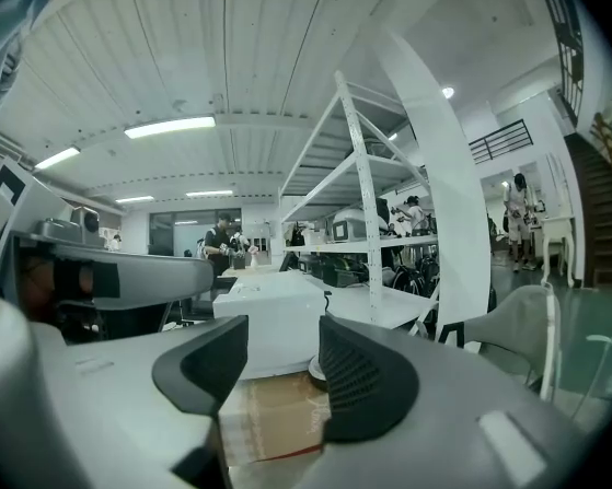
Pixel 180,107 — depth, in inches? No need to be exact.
42 in
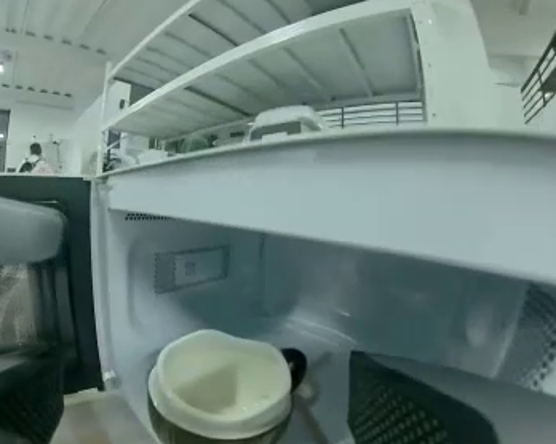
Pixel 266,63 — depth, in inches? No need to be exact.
34 in
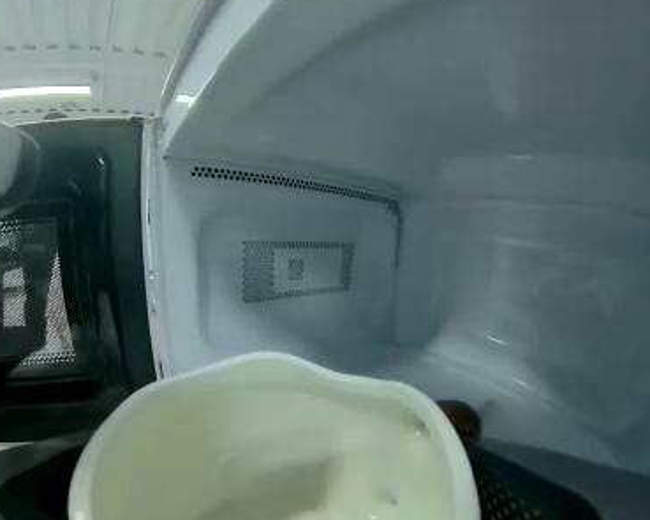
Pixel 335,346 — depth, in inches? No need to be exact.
11 in
